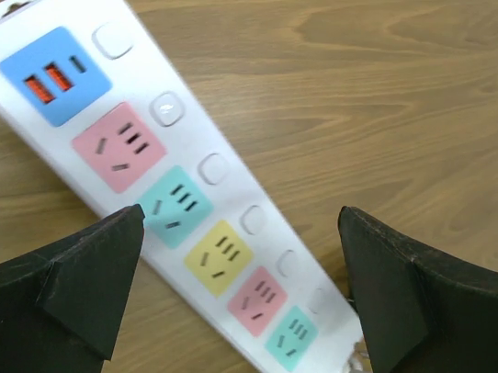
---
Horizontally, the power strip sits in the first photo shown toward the left.
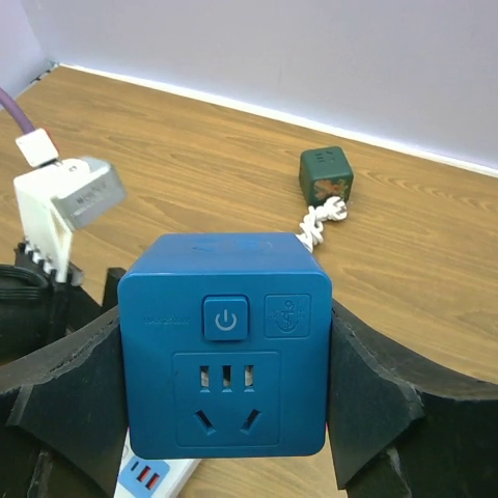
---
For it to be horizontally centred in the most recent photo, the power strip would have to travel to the right.
